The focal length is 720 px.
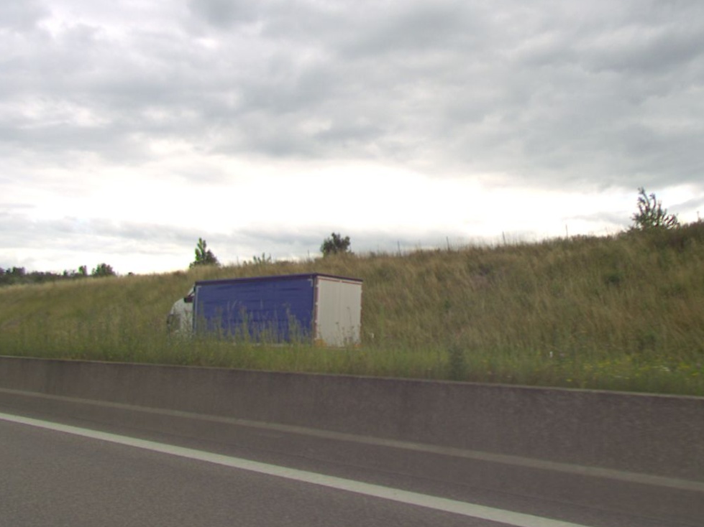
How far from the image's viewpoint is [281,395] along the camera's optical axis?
826 centimetres

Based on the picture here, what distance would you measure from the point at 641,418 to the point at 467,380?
1715mm

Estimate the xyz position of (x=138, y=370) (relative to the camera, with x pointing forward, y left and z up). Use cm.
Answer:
(1055, 311, -153)

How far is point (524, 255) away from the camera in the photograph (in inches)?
1881

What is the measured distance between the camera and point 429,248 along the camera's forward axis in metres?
56.1

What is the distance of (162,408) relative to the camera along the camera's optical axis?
9855 mm

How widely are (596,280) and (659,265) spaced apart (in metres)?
3.46

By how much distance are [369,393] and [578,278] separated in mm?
36912

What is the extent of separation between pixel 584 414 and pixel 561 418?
20cm

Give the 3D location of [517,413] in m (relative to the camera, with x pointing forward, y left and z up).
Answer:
(6.10, -1.44, -1.27)

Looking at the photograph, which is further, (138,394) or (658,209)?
(658,209)

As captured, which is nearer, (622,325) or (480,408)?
(480,408)

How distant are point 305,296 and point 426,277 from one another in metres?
24.8

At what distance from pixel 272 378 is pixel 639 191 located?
51.7 metres

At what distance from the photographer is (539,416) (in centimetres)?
593

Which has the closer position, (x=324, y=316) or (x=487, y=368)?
(x=487, y=368)

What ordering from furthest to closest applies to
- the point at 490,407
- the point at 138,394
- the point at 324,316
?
the point at 324,316 > the point at 138,394 > the point at 490,407

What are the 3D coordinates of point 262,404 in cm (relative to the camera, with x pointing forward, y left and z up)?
(847, 105, -163)

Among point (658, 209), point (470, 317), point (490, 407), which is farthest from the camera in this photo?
point (658, 209)

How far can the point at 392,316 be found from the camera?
26.9 metres

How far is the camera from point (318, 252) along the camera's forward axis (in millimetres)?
76079

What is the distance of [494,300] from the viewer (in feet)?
145

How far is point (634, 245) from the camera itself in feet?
141
